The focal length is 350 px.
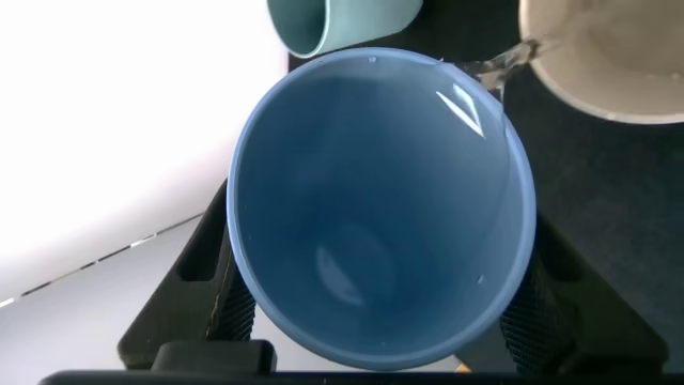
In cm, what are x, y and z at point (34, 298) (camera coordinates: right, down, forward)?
(-38.5, 13.8, 43.8)

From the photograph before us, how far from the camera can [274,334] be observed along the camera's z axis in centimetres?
43.0

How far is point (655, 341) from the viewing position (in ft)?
0.21

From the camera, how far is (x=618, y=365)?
6.4 cm

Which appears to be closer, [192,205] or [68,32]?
[68,32]

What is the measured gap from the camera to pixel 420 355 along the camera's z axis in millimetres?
66

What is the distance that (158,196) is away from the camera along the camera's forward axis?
470mm

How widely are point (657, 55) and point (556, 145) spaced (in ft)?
0.25

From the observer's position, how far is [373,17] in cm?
23.5

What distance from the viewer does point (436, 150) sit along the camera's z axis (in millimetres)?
102

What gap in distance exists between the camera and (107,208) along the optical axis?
0.43m

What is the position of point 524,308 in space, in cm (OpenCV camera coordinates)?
(4.6, 2.9, 8.4)

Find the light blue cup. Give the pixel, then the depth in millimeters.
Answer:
[381, 203], 122 millimeters

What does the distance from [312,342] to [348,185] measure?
0.06 meters

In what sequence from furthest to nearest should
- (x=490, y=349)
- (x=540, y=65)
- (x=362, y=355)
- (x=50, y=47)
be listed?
1. (x=490, y=349)
2. (x=50, y=47)
3. (x=540, y=65)
4. (x=362, y=355)

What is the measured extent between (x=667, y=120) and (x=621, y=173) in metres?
0.11

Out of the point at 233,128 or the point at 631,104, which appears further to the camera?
the point at 233,128

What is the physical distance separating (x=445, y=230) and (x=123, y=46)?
36.3 cm
